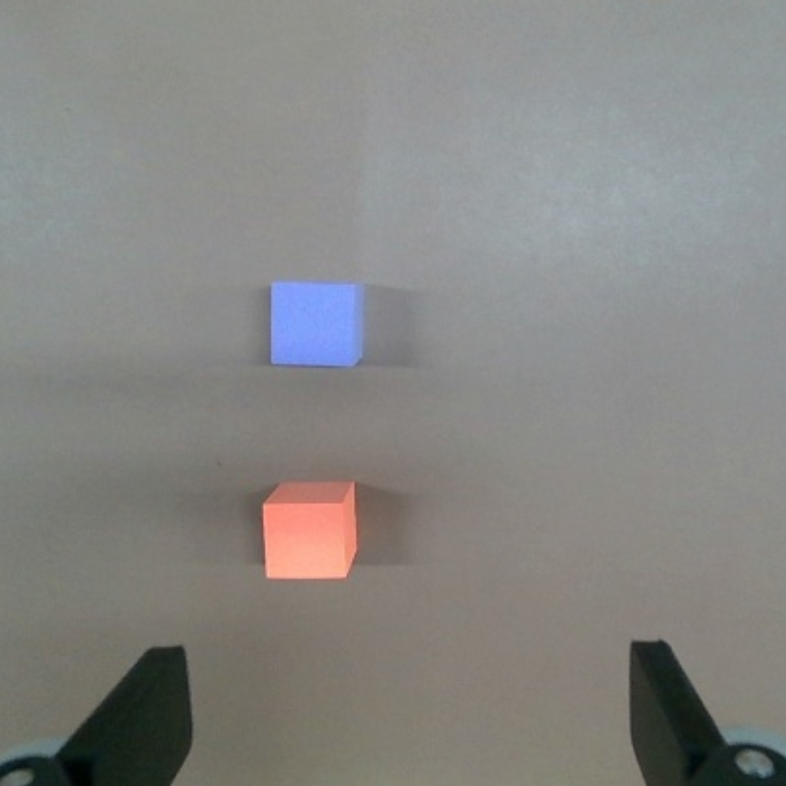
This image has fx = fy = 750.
Operator: In the end effector's frame, what displacement reaches the blue block at pixel (314,318)? Report lengths in meters. Return JSON. Use signs: + is left and down and forward.
Robot: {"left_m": 0.091, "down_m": -0.063, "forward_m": 0.390}
Operator: The orange block at pixel (306,515) sideways from the fingers: how far? Report lengths in meters. Return JSON. Use signs: + is left.
Robot: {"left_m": 0.102}
Operator: Along the tool's pointing axis, how far past the tip is the orange block at pixel (306,515)? Report lengths in meters. Return JSON.
Robot: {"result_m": 0.399}
